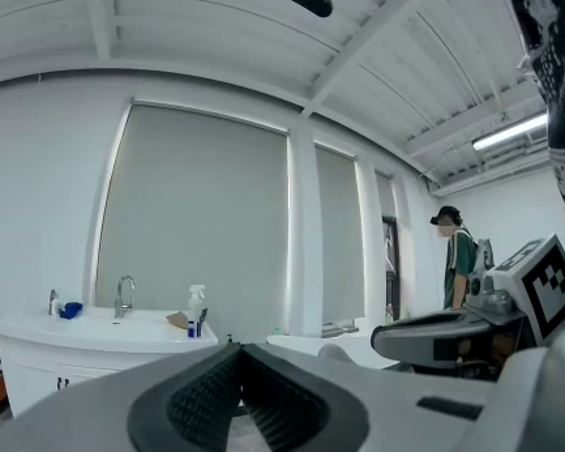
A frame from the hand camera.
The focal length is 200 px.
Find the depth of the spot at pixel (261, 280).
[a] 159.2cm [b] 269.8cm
a
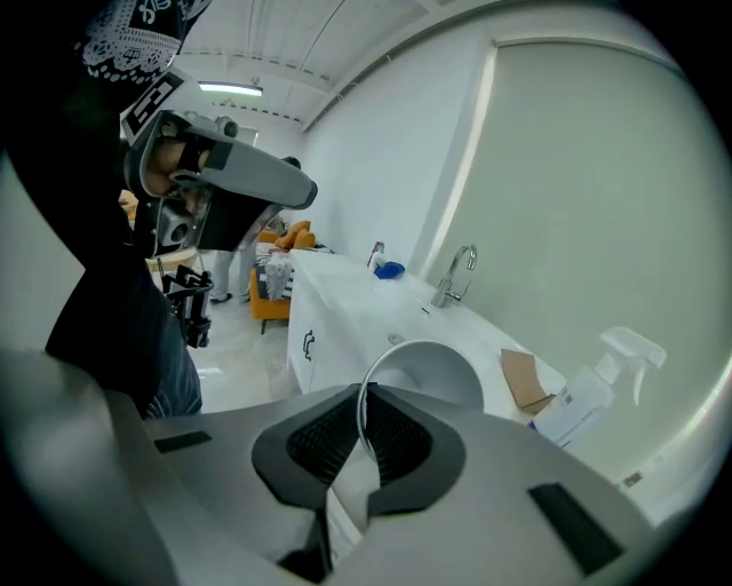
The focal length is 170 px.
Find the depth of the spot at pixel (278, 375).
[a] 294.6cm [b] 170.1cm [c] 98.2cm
c
